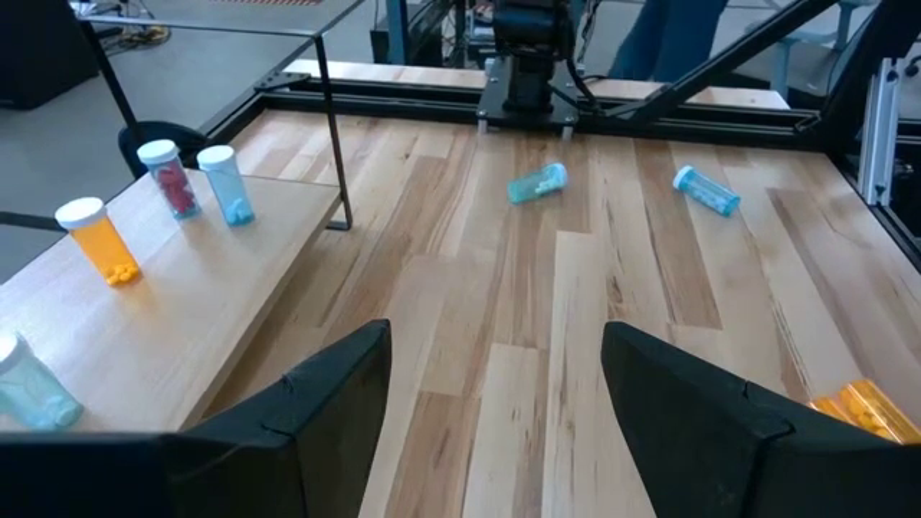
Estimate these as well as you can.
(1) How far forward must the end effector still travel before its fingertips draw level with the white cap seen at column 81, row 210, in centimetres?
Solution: 19.8 centimetres
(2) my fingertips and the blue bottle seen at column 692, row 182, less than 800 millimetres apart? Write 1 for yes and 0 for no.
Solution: 1
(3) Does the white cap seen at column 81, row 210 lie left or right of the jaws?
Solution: left
